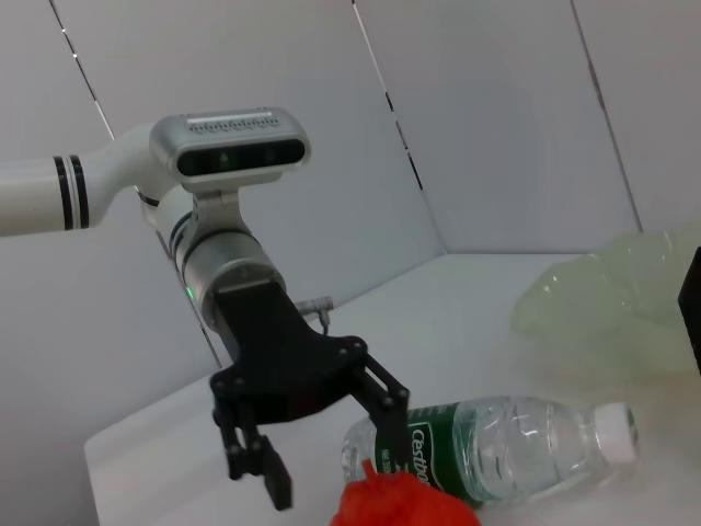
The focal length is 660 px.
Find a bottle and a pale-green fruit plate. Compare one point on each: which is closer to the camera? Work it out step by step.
Bottle: pixel (515, 442), depth ≈ 39.8 cm
Pale-green fruit plate: pixel (613, 301), depth ≈ 57.6 cm
Compare the depths: 39.8 < 57.6
Answer: bottle
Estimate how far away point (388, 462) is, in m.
0.414
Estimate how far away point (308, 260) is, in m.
0.997
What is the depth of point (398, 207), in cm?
104.9
